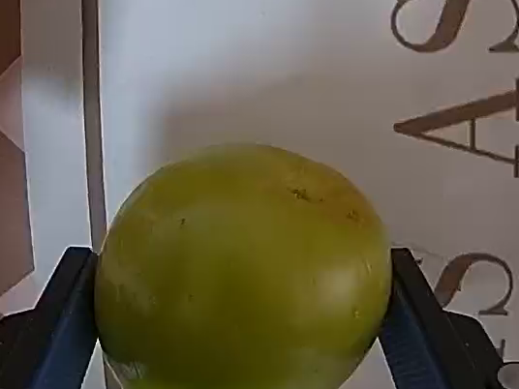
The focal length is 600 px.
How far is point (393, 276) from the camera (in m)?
0.103
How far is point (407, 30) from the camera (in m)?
0.124
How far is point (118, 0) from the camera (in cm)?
14.4
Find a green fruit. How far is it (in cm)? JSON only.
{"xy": [242, 278], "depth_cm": 8.8}
